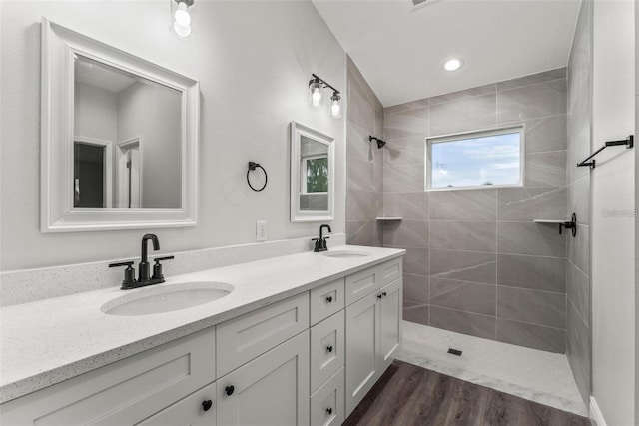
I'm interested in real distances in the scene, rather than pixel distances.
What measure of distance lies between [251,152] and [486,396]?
214 centimetres

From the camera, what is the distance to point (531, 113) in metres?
2.45

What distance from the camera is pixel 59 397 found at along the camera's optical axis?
54 cm

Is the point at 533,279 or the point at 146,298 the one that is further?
the point at 533,279

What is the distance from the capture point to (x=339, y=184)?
2.45 meters

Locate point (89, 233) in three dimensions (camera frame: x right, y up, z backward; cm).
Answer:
(-83, -7, -101)

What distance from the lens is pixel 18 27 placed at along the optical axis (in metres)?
0.87

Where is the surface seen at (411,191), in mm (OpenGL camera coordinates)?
(995, 231, -3025)

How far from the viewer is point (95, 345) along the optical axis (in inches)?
23.9

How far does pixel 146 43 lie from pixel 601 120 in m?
2.15

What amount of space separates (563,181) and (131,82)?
304cm

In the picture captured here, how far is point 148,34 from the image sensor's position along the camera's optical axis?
1.17 meters

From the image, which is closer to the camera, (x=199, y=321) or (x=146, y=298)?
(x=199, y=321)

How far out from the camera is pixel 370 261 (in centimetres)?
166

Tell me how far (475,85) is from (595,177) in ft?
5.13

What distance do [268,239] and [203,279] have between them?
596 mm

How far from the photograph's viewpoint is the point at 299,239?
1978mm

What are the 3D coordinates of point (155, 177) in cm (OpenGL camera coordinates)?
(-71, 15, -121)

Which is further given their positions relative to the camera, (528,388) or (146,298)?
(528,388)

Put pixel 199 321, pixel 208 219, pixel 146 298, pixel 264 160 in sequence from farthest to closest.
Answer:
pixel 264 160
pixel 208 219
pixel 146 298
pixel 199 321

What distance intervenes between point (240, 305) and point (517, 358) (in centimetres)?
252

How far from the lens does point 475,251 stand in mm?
2691

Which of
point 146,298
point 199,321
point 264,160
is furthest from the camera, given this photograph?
point 264,160
